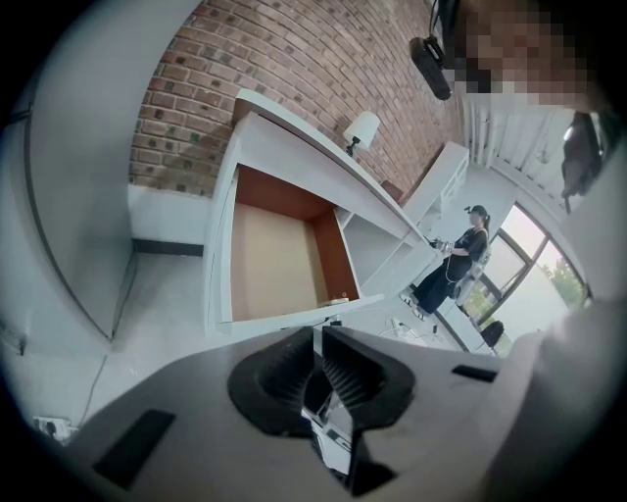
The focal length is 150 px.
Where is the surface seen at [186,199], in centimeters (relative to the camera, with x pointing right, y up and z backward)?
(-60.2, 24.8, -54.1)

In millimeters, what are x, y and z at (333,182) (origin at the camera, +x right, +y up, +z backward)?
(39, 149, -298)

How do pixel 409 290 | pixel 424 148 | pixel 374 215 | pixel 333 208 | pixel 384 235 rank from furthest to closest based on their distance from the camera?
pixel 409 290 > pixel 424 148 > pixel 384 235 > pixel 374 215 > pixel 333 208

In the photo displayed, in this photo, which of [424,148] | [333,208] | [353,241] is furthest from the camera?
[424,148]

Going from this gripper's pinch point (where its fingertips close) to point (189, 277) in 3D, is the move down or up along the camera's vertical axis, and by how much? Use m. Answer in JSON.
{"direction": "down", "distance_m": 0.079}

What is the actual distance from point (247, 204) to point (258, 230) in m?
0.076

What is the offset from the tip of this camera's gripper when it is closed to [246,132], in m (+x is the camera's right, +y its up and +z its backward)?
(-0.107, 0.225, -0.057)

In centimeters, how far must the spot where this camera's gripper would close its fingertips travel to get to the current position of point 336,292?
28.8

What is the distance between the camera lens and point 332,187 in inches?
12.12

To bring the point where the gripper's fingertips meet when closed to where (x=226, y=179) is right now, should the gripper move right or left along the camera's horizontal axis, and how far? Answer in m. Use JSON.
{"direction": "left", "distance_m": 0.150}

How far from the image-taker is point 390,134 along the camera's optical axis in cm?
85.2

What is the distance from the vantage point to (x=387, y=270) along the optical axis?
1039 mm

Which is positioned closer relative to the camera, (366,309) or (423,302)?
(366,309)

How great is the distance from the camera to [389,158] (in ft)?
3.314

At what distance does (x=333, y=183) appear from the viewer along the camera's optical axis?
0.985ft

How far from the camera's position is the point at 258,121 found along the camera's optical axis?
16.0 cm

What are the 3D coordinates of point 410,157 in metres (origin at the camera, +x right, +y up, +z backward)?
(0.899, 0.895, -1.106)

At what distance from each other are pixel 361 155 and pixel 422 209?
38.27 inches

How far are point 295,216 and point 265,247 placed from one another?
0.145 meters

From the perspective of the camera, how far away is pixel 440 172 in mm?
1190

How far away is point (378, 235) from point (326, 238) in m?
0.550

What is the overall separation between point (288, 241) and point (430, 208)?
228.4cm

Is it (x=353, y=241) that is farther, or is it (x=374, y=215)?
(x=353, y=241)

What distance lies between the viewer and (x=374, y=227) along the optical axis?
869mm

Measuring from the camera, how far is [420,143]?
1.030 meters

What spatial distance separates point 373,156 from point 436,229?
2040 mm

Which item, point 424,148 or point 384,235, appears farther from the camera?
point 424,148
